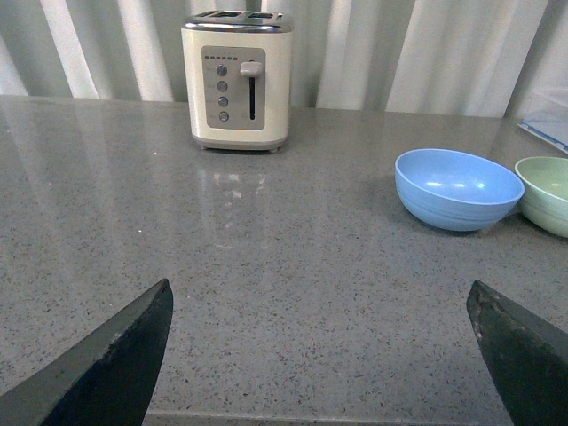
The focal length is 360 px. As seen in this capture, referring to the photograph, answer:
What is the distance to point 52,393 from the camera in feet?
0.20

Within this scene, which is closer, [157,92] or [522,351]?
[522,351]

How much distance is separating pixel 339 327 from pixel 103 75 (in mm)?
777

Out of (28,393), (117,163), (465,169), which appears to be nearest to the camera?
(28,393)

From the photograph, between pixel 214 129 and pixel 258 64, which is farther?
pixel 214 129

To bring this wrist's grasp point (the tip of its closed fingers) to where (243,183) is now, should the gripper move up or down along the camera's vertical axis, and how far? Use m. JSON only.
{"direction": "up", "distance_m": 0.068}

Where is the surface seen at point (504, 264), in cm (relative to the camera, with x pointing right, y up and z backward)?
(22.0, -4.6, -35.0)

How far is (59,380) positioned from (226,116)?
0.48 metres

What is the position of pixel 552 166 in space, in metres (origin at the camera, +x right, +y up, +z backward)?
(0.343, 0.066, -0.447)

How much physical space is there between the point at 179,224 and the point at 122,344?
1.063 ft

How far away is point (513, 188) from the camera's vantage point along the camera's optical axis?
1.241 feet

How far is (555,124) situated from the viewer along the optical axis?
2.131 feet

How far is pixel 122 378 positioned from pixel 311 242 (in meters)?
0.30

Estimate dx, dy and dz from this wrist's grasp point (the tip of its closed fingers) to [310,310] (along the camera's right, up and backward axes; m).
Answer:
(0.013, -0.054, -0.190)

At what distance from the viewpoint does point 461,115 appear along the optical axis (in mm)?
782

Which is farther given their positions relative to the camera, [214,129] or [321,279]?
[214,129]

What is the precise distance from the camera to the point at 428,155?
44.4 centimetres

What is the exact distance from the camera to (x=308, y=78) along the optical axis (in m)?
0.78

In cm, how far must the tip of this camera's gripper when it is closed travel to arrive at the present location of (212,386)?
16.8

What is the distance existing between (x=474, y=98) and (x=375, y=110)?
0.695ft

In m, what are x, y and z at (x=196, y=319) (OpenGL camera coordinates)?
(-0.069, -0.080, -0.279)

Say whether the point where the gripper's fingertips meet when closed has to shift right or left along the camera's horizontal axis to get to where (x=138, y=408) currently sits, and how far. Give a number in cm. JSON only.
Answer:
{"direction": "left", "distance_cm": 4.3}

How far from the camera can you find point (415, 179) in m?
0.44

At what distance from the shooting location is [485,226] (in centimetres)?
36.7

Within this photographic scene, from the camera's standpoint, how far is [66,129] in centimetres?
62.8

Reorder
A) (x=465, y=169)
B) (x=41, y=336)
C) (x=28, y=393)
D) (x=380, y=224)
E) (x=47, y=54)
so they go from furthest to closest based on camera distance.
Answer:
(x=47, y=54) → (x=465, y=169) → (x=380, y=224) → (x=41, y=336) → (x=28, y=393)

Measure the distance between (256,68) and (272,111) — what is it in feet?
0.23
